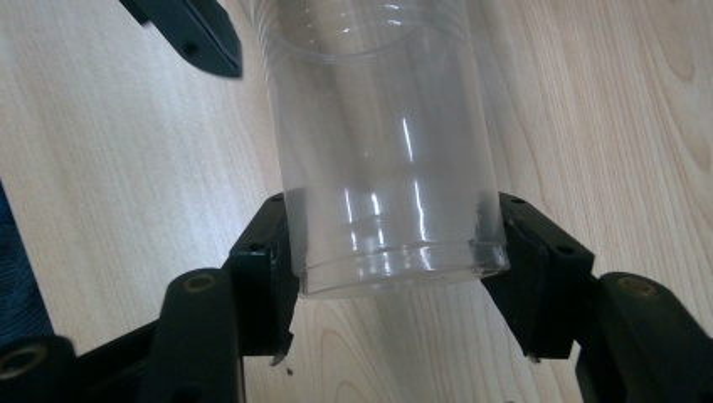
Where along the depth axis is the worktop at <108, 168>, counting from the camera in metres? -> 0.17 m
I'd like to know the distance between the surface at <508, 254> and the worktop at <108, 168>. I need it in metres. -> 0.18 m
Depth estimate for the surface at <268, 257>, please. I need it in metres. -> 0.07 m
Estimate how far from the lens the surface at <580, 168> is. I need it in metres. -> 0.19 m
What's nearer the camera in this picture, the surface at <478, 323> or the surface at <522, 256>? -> the surface at <522, 256>
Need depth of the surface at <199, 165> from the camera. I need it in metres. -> 0.18 m
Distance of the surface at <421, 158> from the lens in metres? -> 0.08 m
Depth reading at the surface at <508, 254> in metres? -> 0.08 m
